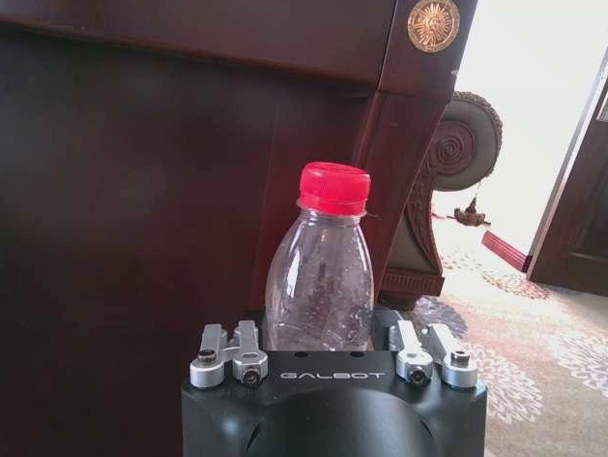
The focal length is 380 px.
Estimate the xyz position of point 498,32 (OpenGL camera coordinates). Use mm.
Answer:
(1226, 1236, -2379)

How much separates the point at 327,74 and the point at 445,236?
2158mm

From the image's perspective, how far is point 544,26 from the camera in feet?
7.830

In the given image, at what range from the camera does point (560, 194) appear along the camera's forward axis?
5.529 ft

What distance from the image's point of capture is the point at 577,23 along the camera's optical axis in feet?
5.852

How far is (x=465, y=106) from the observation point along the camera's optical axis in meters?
1.092

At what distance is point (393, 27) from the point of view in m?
0.309

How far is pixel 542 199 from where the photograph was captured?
1826mm

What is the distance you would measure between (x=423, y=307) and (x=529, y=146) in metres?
1.236

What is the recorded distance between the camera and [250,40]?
317mm

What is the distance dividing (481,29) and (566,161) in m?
1.153

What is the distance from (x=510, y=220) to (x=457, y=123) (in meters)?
1.211

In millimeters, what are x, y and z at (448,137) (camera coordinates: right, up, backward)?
(424, 266, -1111)

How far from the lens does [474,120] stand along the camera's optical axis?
1105mm

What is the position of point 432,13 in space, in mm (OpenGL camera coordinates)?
(104, 174, -304)

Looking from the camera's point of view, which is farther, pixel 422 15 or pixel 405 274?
pixel 405 274

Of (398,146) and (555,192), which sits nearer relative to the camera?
(398,146)

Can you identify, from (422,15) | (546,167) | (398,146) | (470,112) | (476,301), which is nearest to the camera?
(422,15)

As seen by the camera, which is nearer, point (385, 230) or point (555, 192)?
point (385, 230)

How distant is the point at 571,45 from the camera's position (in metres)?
1.799

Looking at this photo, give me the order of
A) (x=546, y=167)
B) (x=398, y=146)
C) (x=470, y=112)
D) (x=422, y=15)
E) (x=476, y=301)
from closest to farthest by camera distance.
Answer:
(x=422, y=15), (x=398, y=146), (x=470, y=112), (x=476, y=301), (x=546, y=167)

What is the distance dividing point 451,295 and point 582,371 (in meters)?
0.470

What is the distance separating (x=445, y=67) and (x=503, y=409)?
0.905 metres
